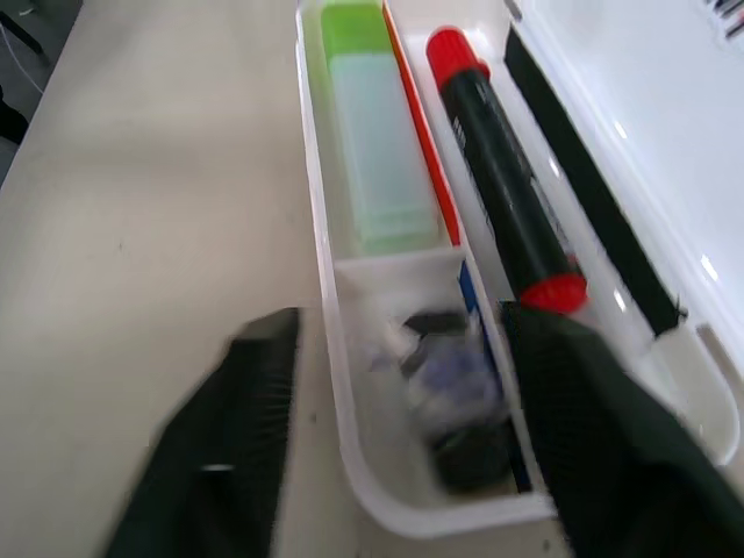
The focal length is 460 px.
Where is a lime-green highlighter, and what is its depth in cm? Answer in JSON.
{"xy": [393, 204], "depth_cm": 14.4}
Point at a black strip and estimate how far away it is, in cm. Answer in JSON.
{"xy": [623, 249], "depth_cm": 14.0}
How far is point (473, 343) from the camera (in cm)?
12.2
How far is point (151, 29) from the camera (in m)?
0.218
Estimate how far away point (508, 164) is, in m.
0.145
